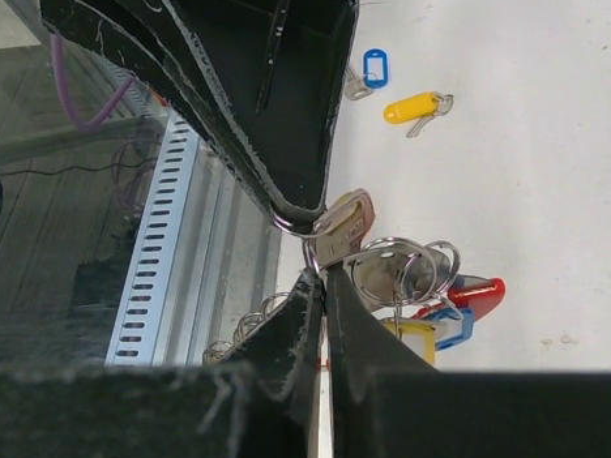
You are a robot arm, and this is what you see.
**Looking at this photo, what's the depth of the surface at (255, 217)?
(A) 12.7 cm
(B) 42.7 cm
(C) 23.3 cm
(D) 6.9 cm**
B

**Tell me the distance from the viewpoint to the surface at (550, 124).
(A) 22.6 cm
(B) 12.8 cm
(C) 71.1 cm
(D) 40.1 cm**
D

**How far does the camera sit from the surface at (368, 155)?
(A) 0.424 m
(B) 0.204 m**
A

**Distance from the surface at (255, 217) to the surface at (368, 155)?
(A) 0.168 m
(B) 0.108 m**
B

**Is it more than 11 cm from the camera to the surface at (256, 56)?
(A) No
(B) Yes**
B

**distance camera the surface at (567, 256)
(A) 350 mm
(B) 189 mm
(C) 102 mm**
A

